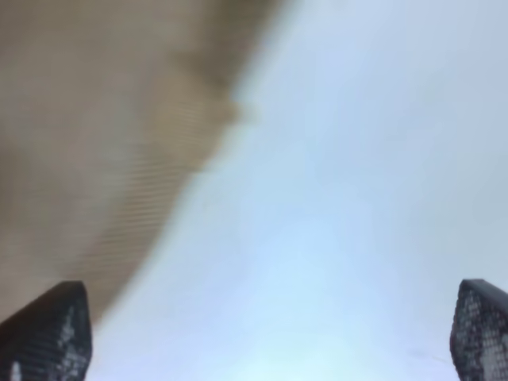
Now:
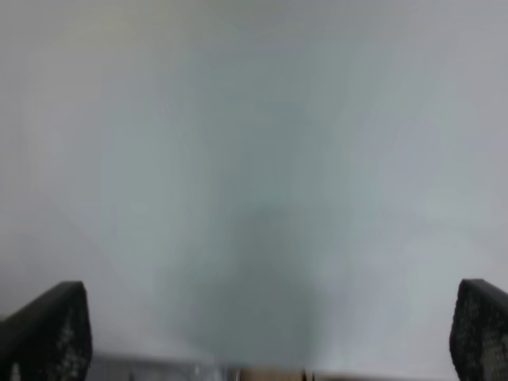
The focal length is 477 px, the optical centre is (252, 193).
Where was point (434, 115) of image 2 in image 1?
out of view
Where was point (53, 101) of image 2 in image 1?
out of view
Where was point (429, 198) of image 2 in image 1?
out of view
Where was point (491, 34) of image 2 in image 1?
out of view
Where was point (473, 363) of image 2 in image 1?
on the gripper
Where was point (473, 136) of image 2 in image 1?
out of view
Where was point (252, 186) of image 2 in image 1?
out of view
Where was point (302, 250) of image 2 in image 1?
out of view
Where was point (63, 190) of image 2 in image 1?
out of view
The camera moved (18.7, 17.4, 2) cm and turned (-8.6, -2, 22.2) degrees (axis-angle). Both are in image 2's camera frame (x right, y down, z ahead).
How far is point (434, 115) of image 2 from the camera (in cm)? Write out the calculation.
In image 1: out of view, so can't triangulate
Depth by eye ~ 27.8 cm
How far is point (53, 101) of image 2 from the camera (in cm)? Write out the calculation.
In image 1: out of view, so can't triangulate
Depth by eye ~ 29.8 cm
